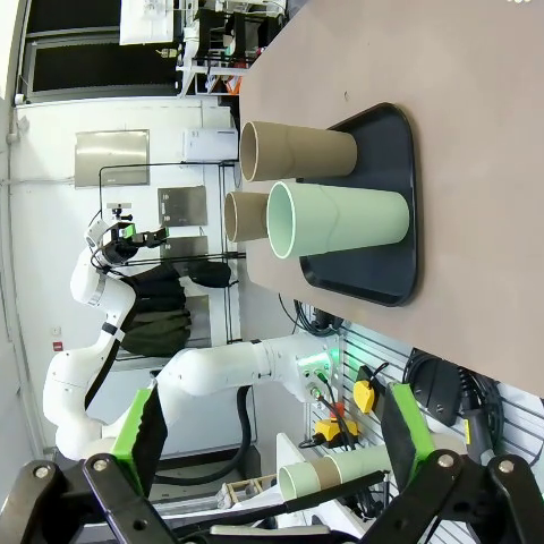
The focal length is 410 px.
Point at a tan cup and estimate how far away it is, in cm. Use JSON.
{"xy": [277, 152], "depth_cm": 51.8}
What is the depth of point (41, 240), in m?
3.86
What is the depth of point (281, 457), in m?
1.27
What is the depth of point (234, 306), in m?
4.60
